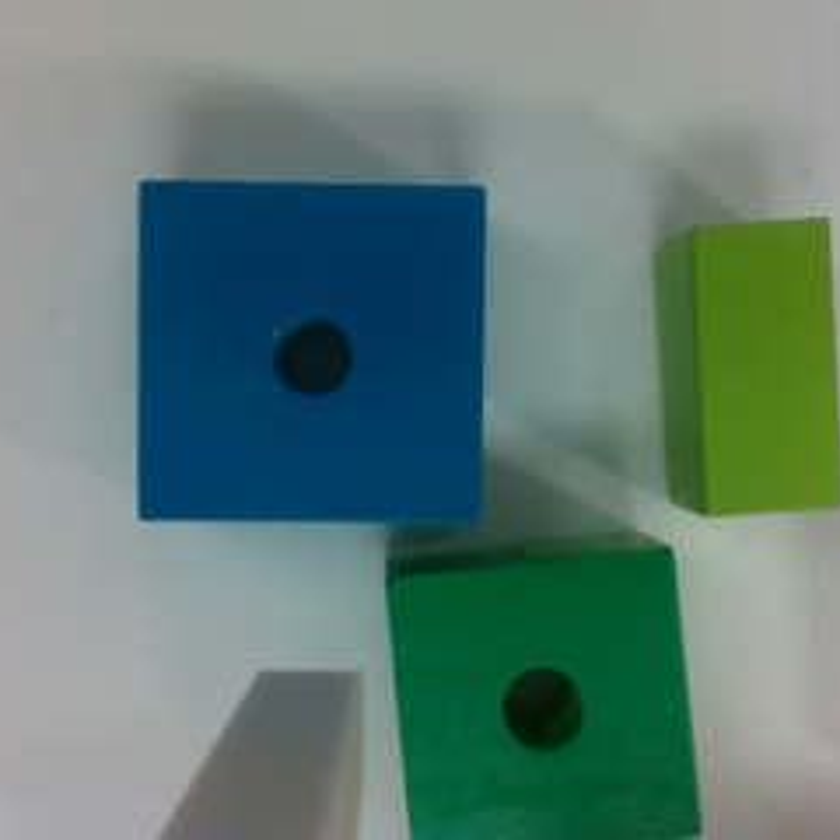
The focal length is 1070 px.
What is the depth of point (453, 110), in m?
0.245
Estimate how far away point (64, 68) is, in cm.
24.3
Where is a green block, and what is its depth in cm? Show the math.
Position in the image: (747, 288)
Opposite edges: (741, 227), (757, 513)
Size in the image = sqrt((757 - 741)^2 + (513 - 227)^2) = 286 px
Actual size ≈ 5.9 cm
Distance from the camera = focal length * actual size / size in the image = 1070 * 5.9 / 286 = 22.1 cm
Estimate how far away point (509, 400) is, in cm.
24.7
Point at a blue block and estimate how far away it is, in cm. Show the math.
Position in the image: (278, 285)
Opposite edges: (143, 350), (482, 354)
Size in the image = sqrt((482 - 143)^2 + (354 - 350)^2) = 339 px
Actual size ≈ 6.9 cm
Distance from the camera = focal length * actual size / size in the image = 1070 * 6.9 / 339 = 21.8 cm
